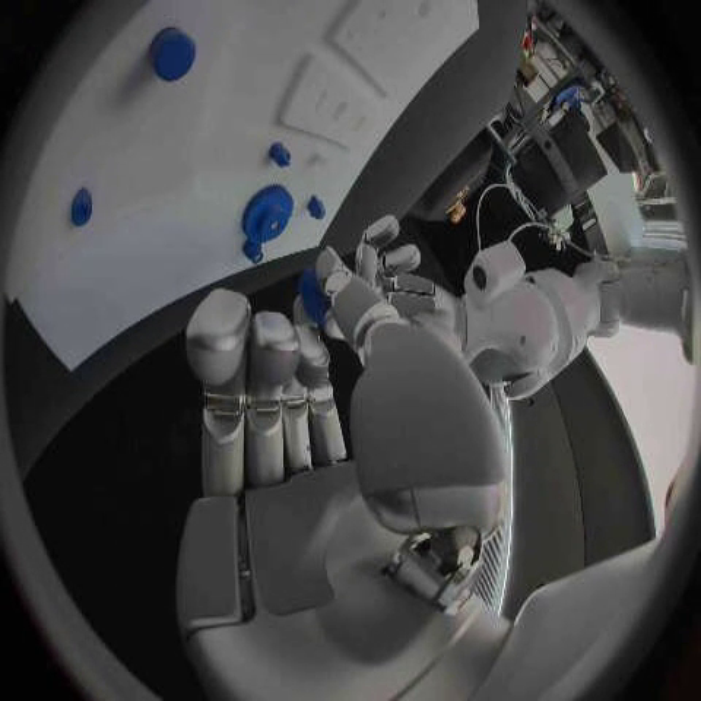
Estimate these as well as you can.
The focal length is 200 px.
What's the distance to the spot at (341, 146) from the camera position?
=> About 18.1 centimetres from the camera.
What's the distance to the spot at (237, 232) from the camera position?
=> About 17.9 centimetres from the camera.
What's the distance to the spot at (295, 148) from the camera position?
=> About 14.6 centimetres from the camera.
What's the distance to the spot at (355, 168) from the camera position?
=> About 23.4 centimetres from the camera.
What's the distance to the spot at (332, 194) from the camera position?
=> About 25.4 centimetres from the camera.
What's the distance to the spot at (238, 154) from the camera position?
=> About 11.2 centimetres from the camera.
